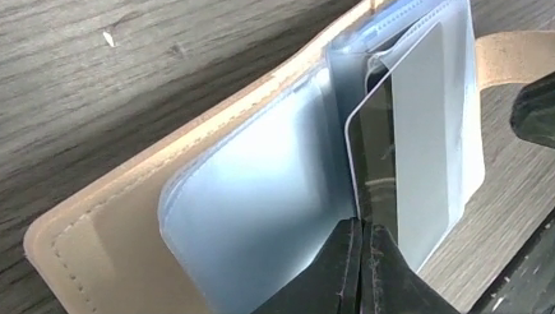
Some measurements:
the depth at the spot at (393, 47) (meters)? 0.152
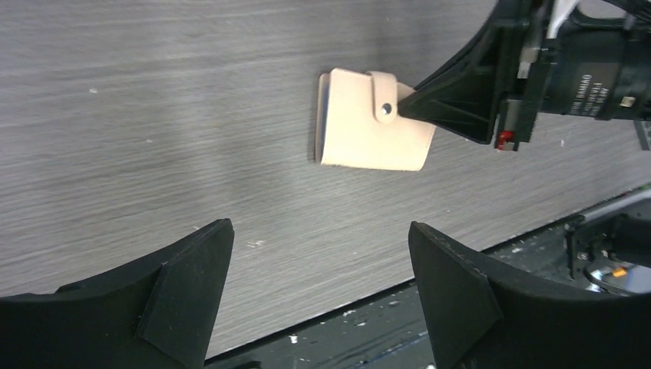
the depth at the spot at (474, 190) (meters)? 0.359
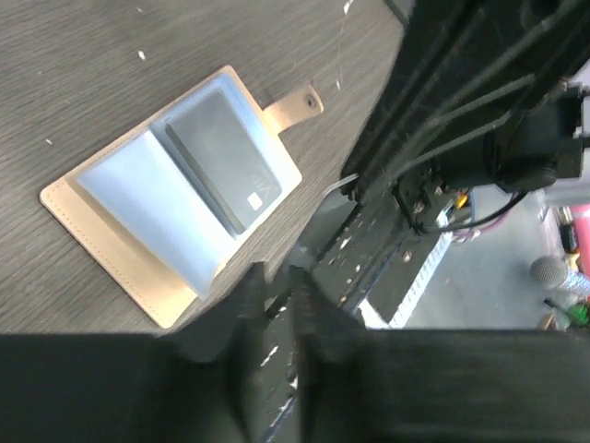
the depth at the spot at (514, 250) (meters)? 0.615
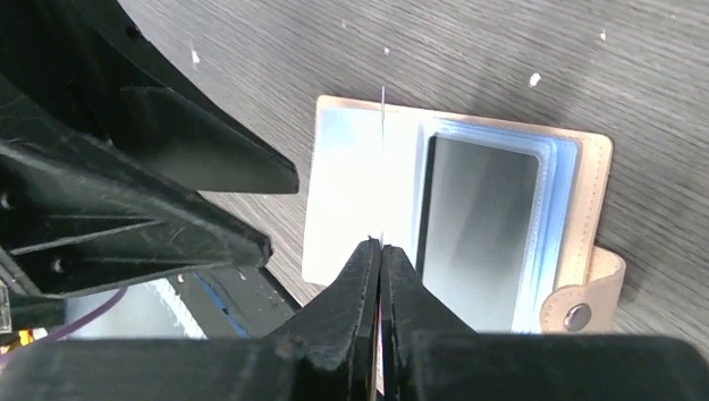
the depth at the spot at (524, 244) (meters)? 0.188
